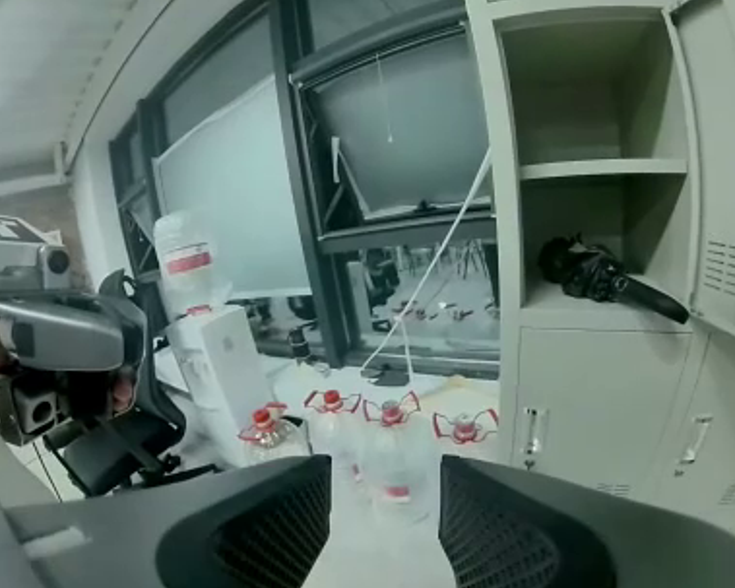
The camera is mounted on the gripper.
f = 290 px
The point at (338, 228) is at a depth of 1529 millimeters.
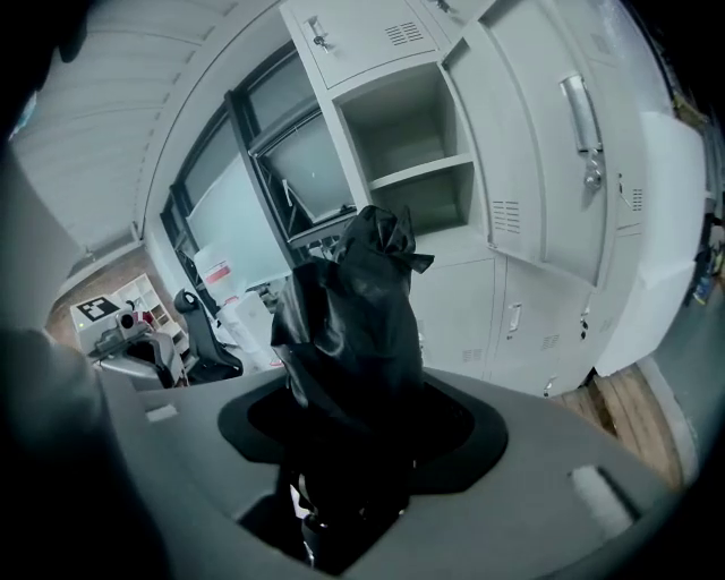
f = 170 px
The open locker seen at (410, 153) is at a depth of 590 millimeters.
